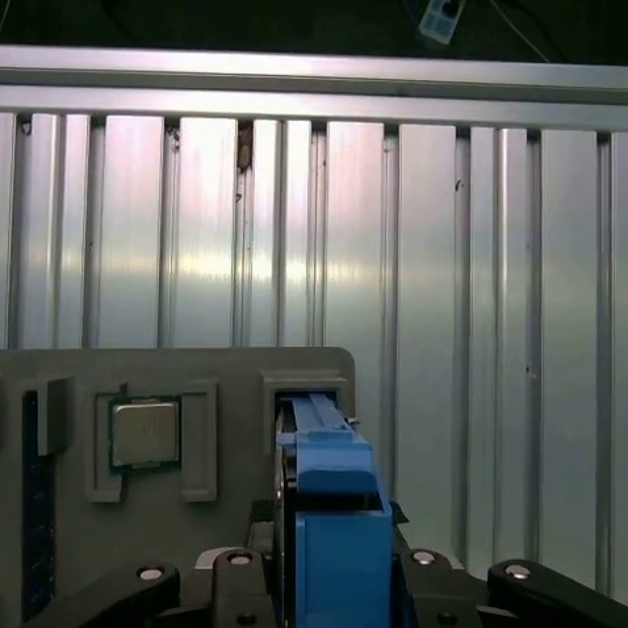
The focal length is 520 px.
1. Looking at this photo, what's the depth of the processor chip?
About 25.8 centimetres.
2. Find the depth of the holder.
It's 26.9 centimetres away.
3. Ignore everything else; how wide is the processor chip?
roughly 3.2 centimetres
